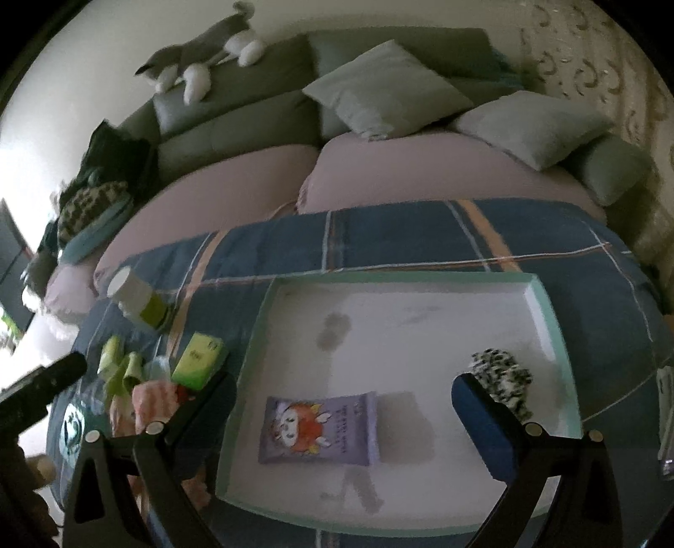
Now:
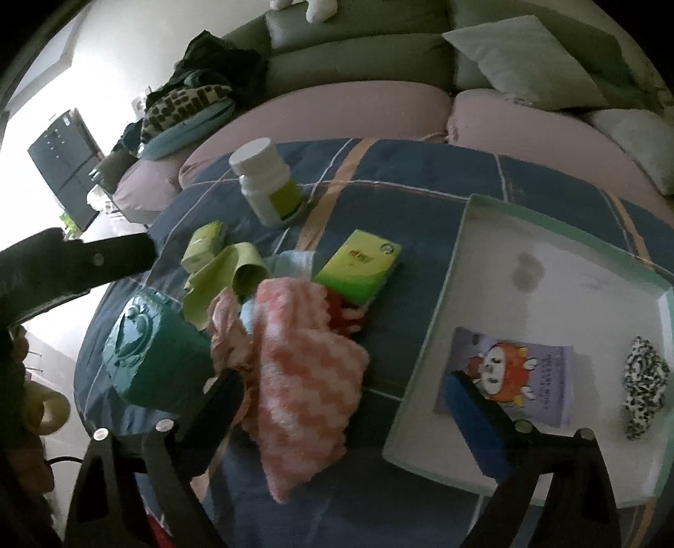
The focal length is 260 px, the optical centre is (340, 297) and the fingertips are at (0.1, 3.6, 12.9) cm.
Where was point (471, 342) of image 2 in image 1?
[273, 407]
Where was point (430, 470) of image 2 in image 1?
[266, 508]
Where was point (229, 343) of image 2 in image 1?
[122, 431]
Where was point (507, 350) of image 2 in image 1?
[299, 410]
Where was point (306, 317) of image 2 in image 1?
[161, 409]
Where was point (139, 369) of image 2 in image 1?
[80, 453]
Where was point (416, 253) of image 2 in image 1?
[241, 340]
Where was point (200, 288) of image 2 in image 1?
[109, 394]
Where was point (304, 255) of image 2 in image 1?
[164, 360]
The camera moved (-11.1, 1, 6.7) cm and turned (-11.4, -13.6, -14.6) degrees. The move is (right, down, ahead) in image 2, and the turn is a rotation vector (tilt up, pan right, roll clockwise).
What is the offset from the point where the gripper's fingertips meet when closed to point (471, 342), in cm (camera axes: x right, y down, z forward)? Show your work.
Same point in image 1: (273, 407)
Lens distortion: too large to triangulate
Depth ≈ 15.8 cm
Right of the camera ≈ 8.8 cm
Down from the camera ≈ 3.0 cm
Offset = (right, down, depth) − fingertips = (8.8, 3.0, 15.8) − (0.1, 3.6, 12.9) = (8.7, -0.6, 2.9) cm
Would closing now pinch that exact spot? no
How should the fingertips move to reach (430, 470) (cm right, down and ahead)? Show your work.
Same point in image 1: (266, 508)
Lens distortion: too large to triangulate
Depth ≈ 13.0 cm
Right of the camera ≈ 5.6 cm
Down from the camera ≈ 10.9 cm
Offset = (right, down, depth) − fingertips = (5.6, 10.9, 13.0) − (0.1, 3.6, 12.9) = (5.5, 7.3, 0.1) cm
Would closing now pinch that exact spot? no
